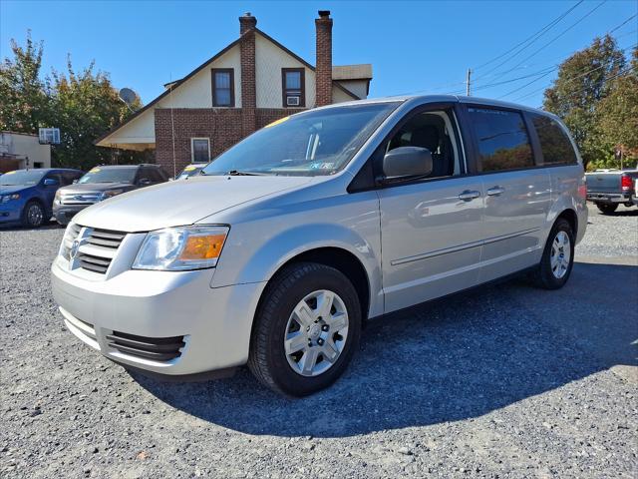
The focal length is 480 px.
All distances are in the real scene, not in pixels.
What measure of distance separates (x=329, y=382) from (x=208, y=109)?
19032mm

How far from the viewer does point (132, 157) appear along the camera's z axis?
3834cm

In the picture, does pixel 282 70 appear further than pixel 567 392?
Yes

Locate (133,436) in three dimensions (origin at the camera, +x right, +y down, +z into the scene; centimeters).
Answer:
(-97, 102, 248)

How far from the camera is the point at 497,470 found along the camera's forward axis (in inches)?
86.0

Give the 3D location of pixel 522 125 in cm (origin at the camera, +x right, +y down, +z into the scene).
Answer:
(201, -113, 472)

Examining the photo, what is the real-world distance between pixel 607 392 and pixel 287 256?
83.5 inches

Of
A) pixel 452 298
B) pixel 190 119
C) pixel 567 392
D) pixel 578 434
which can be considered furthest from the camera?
pixel 190 119

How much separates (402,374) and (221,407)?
1173mm

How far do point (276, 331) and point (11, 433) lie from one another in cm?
148

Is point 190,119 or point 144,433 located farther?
point 190,119

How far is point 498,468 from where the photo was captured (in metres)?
2.20

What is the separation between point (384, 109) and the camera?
3512 millimetres

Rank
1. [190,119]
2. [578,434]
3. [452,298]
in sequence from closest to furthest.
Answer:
[578,434] < [452,298] < [190,119]

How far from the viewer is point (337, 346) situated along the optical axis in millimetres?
2953

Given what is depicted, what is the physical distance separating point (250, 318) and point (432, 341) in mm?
1749

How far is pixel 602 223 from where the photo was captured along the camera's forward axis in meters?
12.1

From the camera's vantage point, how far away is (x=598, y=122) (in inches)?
1391

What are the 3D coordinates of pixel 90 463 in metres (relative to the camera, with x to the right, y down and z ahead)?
(-1.08, 1.06, 2.26)

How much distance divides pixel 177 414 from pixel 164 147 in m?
18.8

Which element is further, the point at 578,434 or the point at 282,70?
the point at 282,70

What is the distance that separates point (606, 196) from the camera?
13.8 m

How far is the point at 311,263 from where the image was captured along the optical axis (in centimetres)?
280
